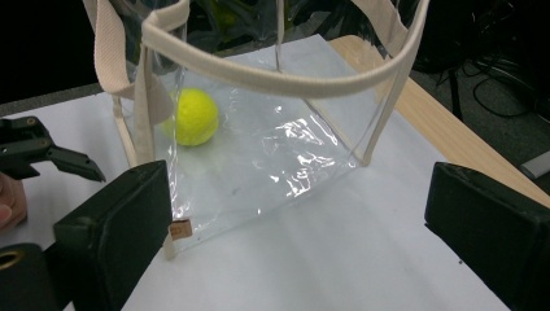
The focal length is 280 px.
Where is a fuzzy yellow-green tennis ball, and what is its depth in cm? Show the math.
Location: (197, 108)
Edges: (196, 88), (196, 144)
Apparent size = 144 - 88 = 56 px
Physical size ~ 6.8 cm
Distance from the camera = focal length * physical size / apparent size = 280 * 6.8 / 56 = 34.0 cm
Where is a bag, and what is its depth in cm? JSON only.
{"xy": [298, 68], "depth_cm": 44.4}
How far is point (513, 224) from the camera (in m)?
0.07
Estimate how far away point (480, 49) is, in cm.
153.1
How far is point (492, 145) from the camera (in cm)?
122.7
